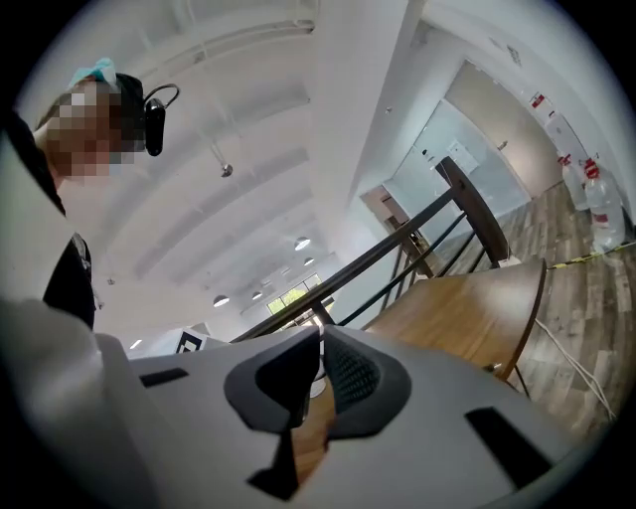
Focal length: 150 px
- Judging from the image, how far is pixel x=201, y=161 from pixel x=436, y=134 (m)? Round it.
- The distance is about 4.2 m.
- What depth does the camera see pixel x=222, y=159 at (m)? Round it.
- Close to 2.0 m.
- How much further away from here is pixel x=433, y=184 than pixel x=314, y=393 (m)? Round it.
- Pixel x=433, y=184 is 2.4 m farther back.
- Looking at this photo, what's the depth of pixel x=436, y=134 (m)? Round it.
- 2.0 m, roughly.
- How distant is pixel x=415, y=254 from pixel x=222, y=159 (m)? Round it.
- About 3.5 m apart.
- Find the distance between pixel x=433, y=184 and pixel x=314, y=393. Report lengths in m. Round it.
- Around 4.1 m.
